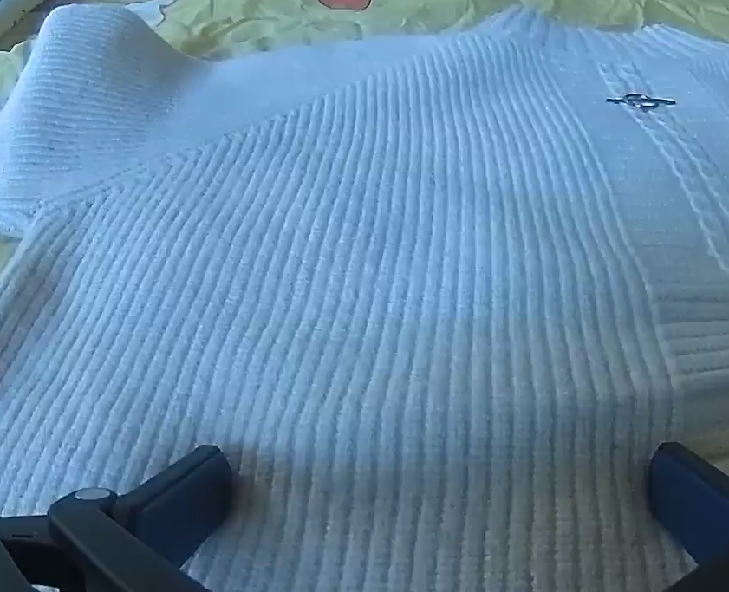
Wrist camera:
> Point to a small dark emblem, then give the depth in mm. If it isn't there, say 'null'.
641,100, 284 mm
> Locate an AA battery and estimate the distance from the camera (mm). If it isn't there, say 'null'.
null
